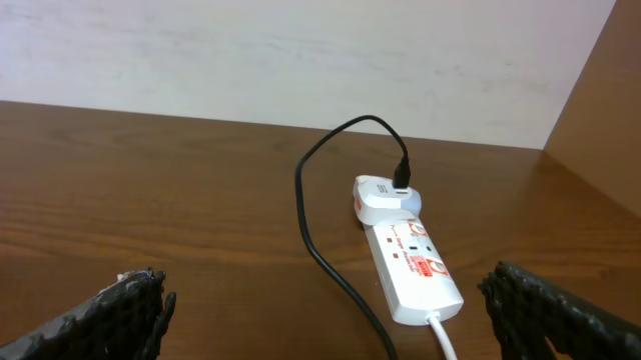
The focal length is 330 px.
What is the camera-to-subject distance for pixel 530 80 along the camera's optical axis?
1.954 feet

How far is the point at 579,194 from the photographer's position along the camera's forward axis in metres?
0.521

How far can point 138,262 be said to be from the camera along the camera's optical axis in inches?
11.60

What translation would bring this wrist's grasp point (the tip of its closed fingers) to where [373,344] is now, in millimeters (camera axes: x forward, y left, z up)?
(158, -44, -95)

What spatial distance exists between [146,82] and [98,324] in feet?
1.913

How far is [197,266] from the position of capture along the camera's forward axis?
299mm

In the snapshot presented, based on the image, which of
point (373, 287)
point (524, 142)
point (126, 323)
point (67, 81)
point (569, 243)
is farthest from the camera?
point (524, 142)

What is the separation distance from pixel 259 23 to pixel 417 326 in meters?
0.483

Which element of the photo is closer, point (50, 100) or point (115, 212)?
point (115, 212)

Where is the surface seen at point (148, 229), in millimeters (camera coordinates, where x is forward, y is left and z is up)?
(331, 173, -52)

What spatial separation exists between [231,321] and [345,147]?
361 mm

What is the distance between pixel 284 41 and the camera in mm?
537

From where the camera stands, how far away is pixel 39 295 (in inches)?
10.04

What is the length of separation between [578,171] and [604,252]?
9.88 inches

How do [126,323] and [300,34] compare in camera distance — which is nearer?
[126,323]

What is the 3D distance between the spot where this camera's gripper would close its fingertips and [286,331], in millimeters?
182

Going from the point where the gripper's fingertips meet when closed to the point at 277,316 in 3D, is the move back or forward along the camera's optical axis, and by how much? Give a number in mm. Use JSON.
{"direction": "forward", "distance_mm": 169}

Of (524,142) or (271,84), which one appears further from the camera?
(524,142)

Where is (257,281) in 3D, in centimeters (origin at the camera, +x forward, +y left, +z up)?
(29.2, 5.4, -9.3)

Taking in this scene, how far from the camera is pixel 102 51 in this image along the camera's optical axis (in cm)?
52.9

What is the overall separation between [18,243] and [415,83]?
585 millimetres

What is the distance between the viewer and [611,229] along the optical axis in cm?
44.2

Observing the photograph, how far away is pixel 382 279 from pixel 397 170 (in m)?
0.121

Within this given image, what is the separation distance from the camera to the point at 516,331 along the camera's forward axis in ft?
0.272

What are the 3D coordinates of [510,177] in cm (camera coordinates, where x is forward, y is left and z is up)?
(53.8, -32.1, 0.2)

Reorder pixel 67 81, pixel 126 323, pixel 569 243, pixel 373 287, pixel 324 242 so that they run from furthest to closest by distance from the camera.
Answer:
1. pixel 67 81
2. pixel 569 243
3. pixel 324 242
4. pixel 373 287
5. pixel 126 323

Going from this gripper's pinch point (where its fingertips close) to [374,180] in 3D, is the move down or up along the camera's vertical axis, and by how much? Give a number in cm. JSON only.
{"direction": "up", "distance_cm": 3.3}
